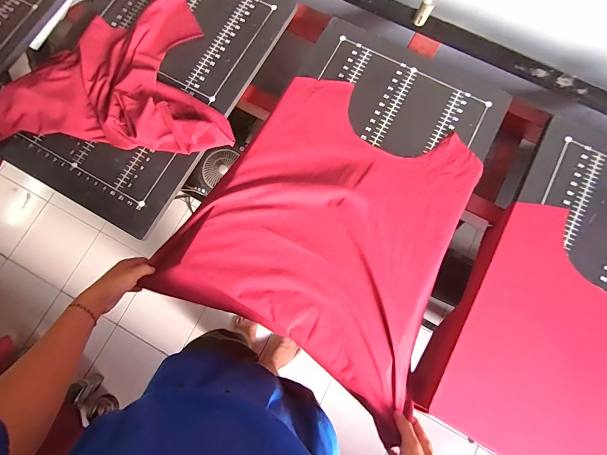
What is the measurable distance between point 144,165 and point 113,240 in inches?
48.01

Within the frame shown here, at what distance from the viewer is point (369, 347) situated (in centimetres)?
55.5

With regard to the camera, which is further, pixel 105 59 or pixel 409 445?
pixel 105 59

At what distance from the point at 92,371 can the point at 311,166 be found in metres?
1.487

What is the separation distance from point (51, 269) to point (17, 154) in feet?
4.519

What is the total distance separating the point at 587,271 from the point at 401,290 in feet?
1.107

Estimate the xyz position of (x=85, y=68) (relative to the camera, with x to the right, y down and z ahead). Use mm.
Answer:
(-436, -317, 599)

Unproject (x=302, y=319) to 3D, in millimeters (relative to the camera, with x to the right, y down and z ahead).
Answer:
(-4, 157, 558)

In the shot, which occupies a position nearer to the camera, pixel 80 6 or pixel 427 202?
pixel 427 202

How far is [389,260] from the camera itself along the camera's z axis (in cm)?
57.8

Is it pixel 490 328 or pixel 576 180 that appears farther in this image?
pixel 576 180

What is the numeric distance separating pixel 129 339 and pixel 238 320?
21.82 inches

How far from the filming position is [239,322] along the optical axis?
1.425 meters

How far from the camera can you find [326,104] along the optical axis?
634 mm

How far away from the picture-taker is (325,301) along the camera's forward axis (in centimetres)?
56.6

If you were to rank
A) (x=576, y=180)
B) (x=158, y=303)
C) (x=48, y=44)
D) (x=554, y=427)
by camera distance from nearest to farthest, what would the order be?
(x=554, y=427) → (x=576, y=180) → (x=48, y=44) → (x=158, y=303)

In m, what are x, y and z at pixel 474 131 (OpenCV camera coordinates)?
(0.332, -0.189, 0.642)

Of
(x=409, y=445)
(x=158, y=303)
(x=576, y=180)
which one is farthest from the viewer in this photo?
(x=158, y=303)

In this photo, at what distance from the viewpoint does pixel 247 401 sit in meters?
0.464

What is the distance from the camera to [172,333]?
5.152 feet

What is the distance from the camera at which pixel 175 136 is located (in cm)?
59.1

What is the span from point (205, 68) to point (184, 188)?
0.855 m

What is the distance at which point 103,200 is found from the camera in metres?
0.600
